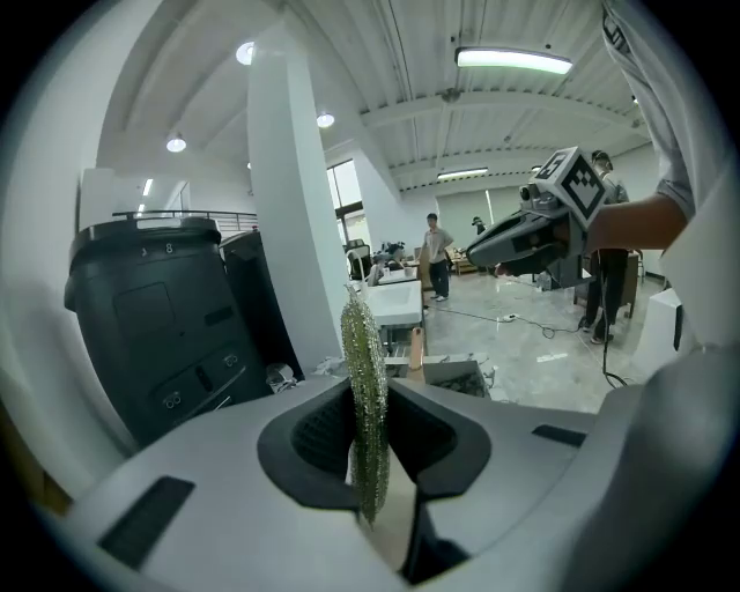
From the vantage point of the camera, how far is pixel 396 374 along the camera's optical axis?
434 mm

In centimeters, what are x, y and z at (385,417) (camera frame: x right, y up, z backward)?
(1.1, -7.6, -9.2)

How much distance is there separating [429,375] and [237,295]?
101.4 centimetres

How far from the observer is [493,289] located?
3137 mm

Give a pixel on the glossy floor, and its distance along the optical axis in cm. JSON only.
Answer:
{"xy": [522, 346], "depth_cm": 143.0}

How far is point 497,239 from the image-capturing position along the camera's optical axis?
0.17 metres

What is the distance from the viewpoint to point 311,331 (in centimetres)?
64.4

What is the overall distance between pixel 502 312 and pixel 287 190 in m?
2.90

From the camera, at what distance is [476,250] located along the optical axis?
192 mm

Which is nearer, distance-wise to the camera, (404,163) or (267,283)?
(267,283)

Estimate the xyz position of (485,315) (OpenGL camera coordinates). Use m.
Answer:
(1.726, -0.341, -2.281)

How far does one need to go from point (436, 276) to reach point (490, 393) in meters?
3.20

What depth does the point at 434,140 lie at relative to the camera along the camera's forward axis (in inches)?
98.50

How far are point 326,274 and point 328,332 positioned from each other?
0.21m

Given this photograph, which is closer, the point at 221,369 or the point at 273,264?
the point at 221,369

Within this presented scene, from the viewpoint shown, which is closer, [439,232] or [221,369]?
[221,369]

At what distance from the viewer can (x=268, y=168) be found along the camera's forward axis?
51.9 cm

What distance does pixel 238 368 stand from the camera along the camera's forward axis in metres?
0.53
